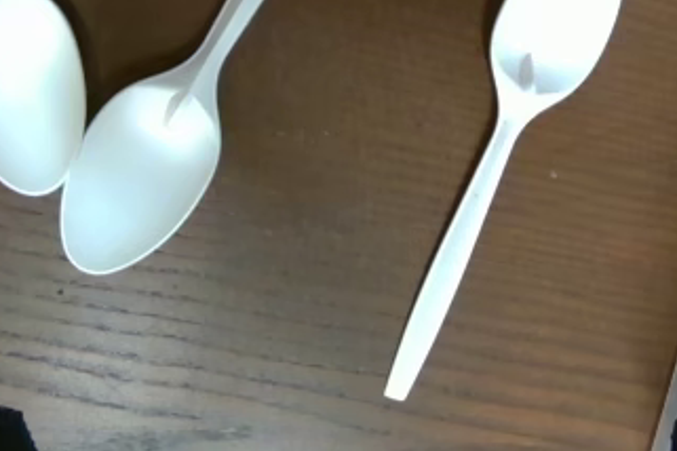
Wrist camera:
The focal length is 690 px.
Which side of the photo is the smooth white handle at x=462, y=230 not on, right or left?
left

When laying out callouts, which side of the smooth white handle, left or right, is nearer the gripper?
left

